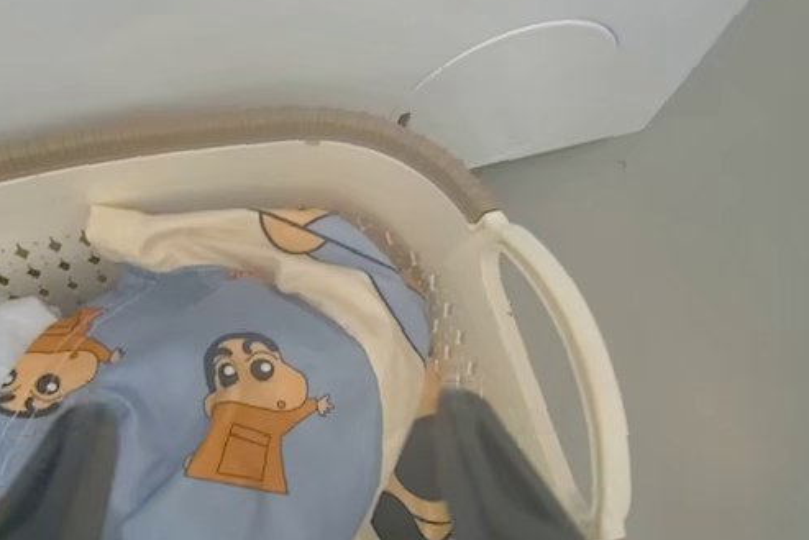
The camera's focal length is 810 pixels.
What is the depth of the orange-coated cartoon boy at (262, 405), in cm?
24.6
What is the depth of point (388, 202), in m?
0.30
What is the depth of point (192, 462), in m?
0.24
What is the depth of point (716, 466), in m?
0.38
